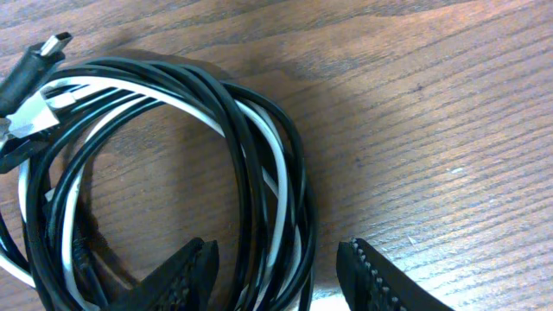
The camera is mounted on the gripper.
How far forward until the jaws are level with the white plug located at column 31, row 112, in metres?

0.023 m

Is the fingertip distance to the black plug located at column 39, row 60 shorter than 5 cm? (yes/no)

no

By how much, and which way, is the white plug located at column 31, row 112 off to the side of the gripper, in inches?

left: 3.4 in

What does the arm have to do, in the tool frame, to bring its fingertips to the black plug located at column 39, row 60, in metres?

left: 0.063 m, then up: 0.062 m, then forward: 0.007 m

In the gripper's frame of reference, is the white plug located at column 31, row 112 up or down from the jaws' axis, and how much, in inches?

up: 1.7 in

